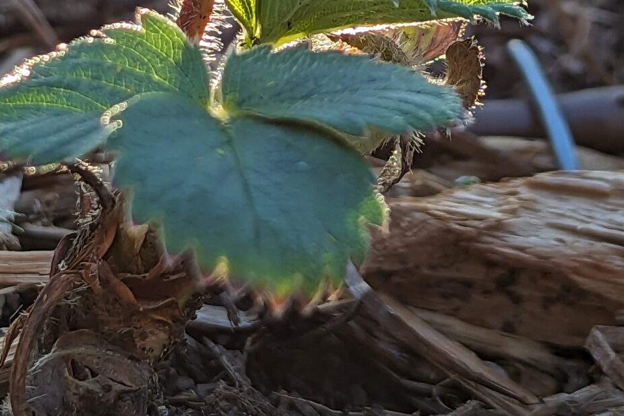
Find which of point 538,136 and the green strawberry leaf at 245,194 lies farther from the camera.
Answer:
point 538,136
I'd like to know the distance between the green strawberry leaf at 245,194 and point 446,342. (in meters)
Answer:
0.073
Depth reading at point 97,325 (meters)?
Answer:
0.214
